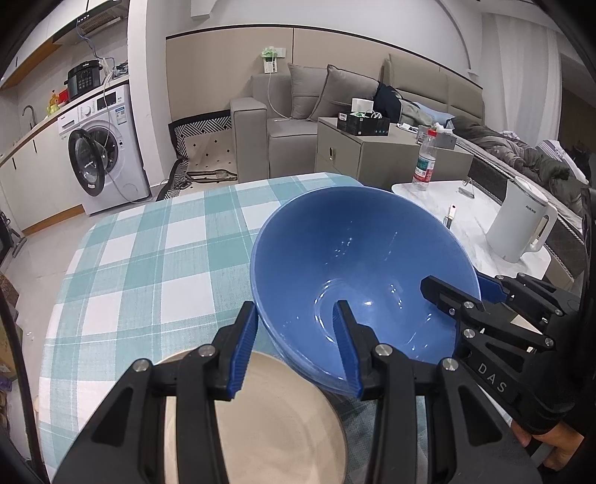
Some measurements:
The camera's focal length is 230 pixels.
1. How far does the camera sit from point (325, 264)? Tell me briefly.
Looks like 0.21 m.
2. How far away from the viewer does point (444, 84) sit? Answer in a sentence.
It's 1.68 m away.
3. Point (137, 194) — depth? Tell me briefly.
1.29 m.
4. What's nearer the camera in this picture, point (435, 270) or point (356, 353)? Answer in a sentence.
Point (356, 353) is closer.
5. distance camera point (264, 152)
Tell me briefly.
1.22 m, roughly.
6. Distance of point (239, 82) from the lens? Tell me briefly.
Somewhere near 1.46 m.
7. Measure point (356, 353) to point (444, 84), straight line. Tell me briefly.
About 2.99 m, straight-line.
